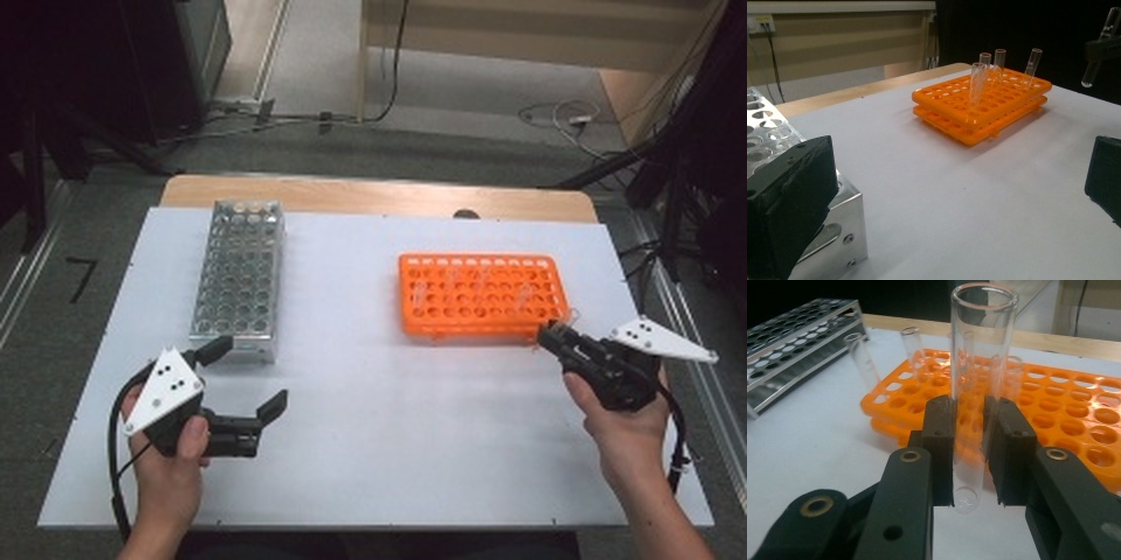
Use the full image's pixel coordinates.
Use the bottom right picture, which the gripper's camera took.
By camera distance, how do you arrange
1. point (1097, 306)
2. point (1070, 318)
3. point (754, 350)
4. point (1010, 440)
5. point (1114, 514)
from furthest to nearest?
point (1070, 318), point (1097, 306), point (754, 350), point (1010, 440), point (1114, 514)

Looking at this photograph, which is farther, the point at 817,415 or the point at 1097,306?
the point at 1097,306

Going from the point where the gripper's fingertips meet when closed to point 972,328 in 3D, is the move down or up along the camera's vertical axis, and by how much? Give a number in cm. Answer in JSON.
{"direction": "up", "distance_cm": 3.0}

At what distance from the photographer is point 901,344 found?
0.461m

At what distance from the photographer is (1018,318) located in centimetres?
208.7

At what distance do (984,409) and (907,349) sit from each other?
0.514ft

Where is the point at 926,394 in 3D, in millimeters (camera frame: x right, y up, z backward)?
(-7, 27, -261)

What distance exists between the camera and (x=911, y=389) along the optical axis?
0.274 metres

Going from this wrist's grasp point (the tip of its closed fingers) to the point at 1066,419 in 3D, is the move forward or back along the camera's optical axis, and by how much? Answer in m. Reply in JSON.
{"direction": "forward", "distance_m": 0.090}

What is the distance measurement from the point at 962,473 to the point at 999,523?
5.08 inches

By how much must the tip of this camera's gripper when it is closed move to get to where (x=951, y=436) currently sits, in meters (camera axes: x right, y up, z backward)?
(-0.010, 0.001, 0.032)

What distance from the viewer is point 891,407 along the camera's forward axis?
0.827ft

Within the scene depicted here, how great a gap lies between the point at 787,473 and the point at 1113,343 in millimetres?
498

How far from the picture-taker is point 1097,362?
13.11 inches

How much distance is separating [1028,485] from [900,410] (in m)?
0.178

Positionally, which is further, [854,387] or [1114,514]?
[854,387]

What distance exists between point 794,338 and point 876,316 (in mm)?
313

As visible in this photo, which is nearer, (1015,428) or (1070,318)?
(1015,428)

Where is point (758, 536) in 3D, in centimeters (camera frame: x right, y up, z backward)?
(-15.1, -10.0, -22.7)

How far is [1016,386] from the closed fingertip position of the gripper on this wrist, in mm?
150

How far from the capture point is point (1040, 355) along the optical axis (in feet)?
1.201

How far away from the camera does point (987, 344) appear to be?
6.7 cm

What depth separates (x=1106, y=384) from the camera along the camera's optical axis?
231 mm

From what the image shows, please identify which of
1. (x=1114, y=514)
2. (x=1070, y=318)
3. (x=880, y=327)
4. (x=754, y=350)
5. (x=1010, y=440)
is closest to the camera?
(x=1114, y=514)

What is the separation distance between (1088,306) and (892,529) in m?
1.591

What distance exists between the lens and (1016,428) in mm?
80

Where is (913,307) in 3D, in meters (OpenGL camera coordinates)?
(-0.116, 0.653, -1.477)
